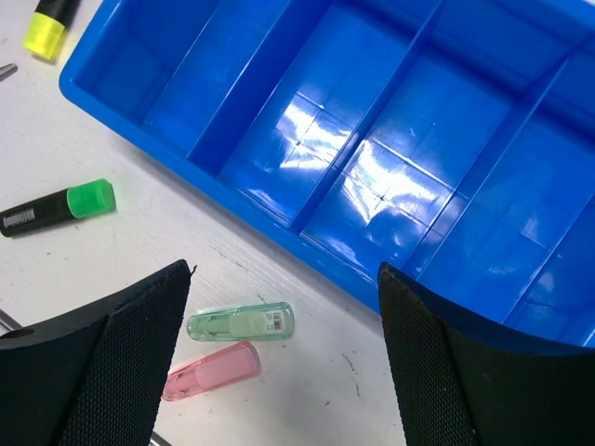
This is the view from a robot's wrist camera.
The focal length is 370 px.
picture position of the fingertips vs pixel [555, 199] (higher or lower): lower
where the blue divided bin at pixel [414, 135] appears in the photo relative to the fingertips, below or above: above
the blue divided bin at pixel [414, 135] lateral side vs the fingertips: right
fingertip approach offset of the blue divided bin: 0.15 m
